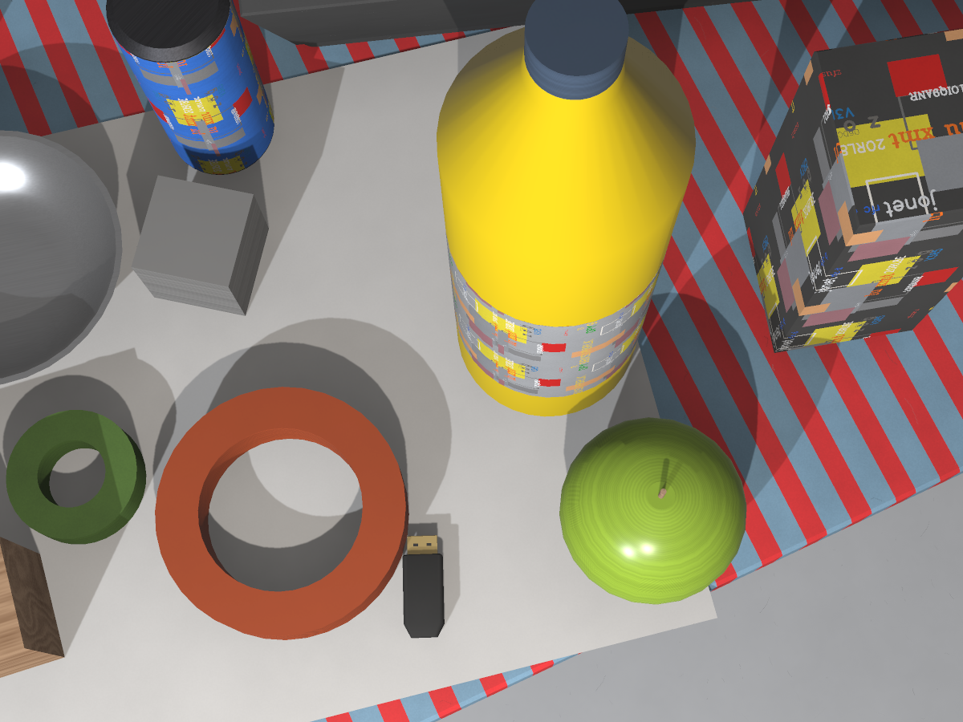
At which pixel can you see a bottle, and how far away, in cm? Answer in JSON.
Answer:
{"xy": [559, 202], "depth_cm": 47.1}

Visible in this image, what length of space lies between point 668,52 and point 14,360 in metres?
0.363

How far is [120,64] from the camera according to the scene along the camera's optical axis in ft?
2.518

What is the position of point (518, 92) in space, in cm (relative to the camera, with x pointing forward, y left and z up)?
(45.2, -1.1, 8.2)

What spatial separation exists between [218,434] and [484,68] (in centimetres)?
27.5

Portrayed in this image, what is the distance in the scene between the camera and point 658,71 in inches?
19.08

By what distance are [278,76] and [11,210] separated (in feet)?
0.495

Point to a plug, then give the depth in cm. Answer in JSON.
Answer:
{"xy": [423, 587], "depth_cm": 68.4}

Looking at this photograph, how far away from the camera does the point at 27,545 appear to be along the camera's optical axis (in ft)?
2.304

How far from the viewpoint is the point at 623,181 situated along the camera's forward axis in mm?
470

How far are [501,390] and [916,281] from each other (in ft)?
0.630

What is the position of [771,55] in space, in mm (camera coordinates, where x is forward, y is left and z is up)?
(763, -150, 158)

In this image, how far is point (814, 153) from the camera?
0.593 meters

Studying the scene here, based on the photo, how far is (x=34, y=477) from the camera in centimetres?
69.1

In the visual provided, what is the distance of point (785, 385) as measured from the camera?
718 millimetres

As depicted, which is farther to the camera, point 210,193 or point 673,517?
point 210,193

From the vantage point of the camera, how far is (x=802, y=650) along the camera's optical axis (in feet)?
4.846

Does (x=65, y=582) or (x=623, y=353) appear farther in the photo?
(x=65, y=582)
